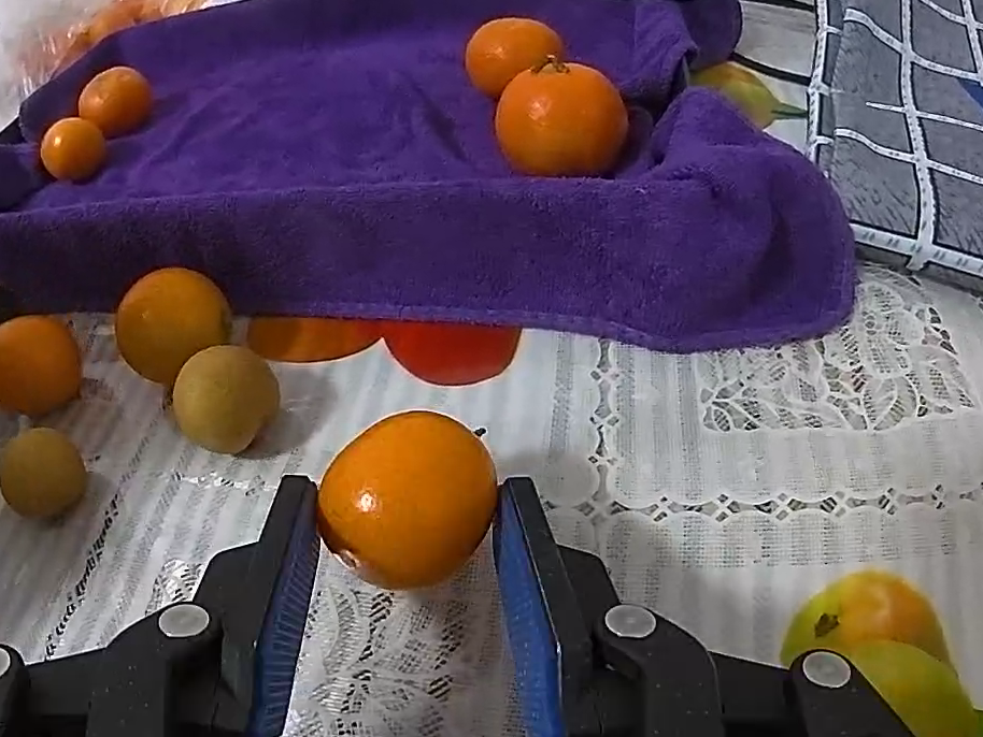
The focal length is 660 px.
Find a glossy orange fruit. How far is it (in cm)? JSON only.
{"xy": [557, 112], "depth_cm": 19.1}
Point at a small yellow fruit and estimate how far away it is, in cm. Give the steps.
Pixel: (223, 393)
Edges: (188, 438), (259, 355)
Apparent size = √((259 - 188)² + (438 - 355)²) = 109 px
Physical size ≈ 2.8 cm
Depth = focal length × physical size / apparent size = 660 × 2.8 / 109 = 17.0 cm
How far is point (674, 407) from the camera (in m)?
0.150
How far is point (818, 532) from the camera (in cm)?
11.7
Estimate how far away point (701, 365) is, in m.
0.156
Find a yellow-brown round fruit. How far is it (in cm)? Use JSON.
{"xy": [175, 311], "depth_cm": 17.2}
